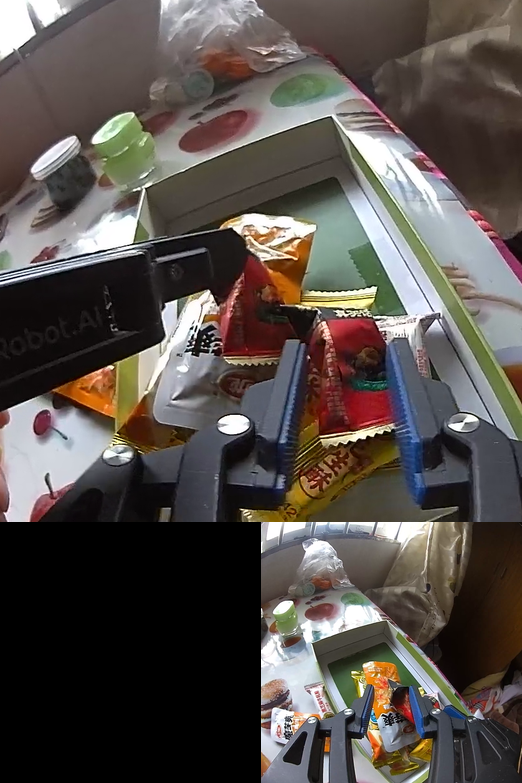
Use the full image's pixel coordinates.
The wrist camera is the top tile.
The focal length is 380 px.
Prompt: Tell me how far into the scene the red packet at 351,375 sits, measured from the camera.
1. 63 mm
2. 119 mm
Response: 2. 119 mm

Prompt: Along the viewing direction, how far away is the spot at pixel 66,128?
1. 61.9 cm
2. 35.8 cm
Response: 1. 61.9 cm

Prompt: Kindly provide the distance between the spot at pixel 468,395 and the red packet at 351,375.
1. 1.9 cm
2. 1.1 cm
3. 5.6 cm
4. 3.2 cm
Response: 3. 5.6 cm

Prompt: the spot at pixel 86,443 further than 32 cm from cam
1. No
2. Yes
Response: 1. No

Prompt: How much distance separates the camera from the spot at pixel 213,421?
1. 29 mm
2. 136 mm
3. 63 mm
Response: 2. 136 mm

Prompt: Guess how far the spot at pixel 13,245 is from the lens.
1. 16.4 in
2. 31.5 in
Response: 1. 16.4 in

